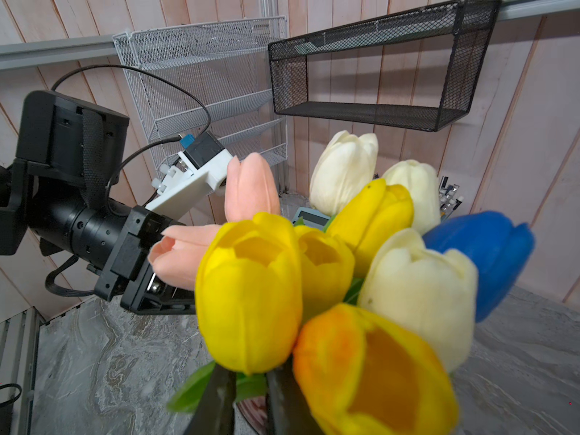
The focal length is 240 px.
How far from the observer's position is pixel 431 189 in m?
0.13

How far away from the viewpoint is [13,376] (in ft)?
1.12

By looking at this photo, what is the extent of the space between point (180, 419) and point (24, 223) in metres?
0.29

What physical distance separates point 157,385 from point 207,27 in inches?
23.99

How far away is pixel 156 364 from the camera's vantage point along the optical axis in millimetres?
365

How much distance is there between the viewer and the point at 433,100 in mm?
485

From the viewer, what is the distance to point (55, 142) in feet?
0.50

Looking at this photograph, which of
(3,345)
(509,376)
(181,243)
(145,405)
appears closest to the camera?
(181,243)

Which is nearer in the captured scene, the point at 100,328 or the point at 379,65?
the point at 100,328

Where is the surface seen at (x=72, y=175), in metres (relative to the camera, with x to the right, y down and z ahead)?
(-0.164, -0.029, 0.160)

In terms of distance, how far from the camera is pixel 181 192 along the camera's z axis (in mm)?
193

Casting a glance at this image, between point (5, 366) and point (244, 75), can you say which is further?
point (244, 75)

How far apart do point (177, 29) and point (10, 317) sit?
26.06 inches

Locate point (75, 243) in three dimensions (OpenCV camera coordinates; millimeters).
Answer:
(-173, 19, 172)

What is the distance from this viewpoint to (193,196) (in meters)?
0.20

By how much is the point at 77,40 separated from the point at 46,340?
20.34 inches

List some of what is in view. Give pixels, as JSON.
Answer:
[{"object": "yellow flowers", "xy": [250, 293]}]

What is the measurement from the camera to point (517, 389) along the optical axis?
0.34 meters
